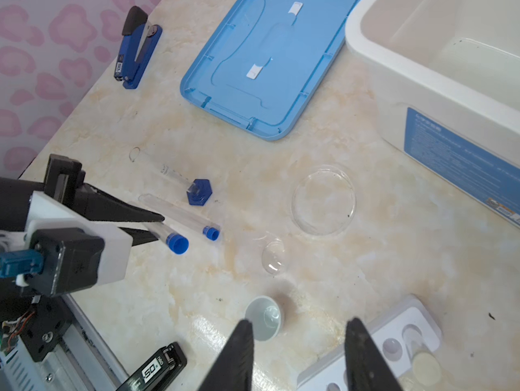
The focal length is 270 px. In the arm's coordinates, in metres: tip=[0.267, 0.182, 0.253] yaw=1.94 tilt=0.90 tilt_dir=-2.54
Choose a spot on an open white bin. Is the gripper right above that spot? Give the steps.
Open white bin: pixel (500, 153)
Spot straight below the gripper: (353, 310)
Error right in the image ≈ 0.131 m
Error up in the image ≈ 0.107 m
Image right, in the arm's axes = (cos(yaw), sin(yaw)) = (cos(1.94), sin(1.94)) = (-0.361, 0.933)
Image up, in the arm's axes = (-sin(yaw), cos(yaw)) = (-0.933, -0.361)
Move = error right * image right + error up * image up = 0.131 * (-0.361, 0.933) + 0.107 * (-0.933, -0.361) = (-0.147, 0.084) m
New position = tip + move = (0.267, 0.182) + (-0.147, 0.084) = (0.120, 0.266) m
Length of the move = sqrt((-0.147)^2 + 0.084^2) = 0.169 m
Lined up (within 0.02 m)? 0.169 >= 0.02, so no
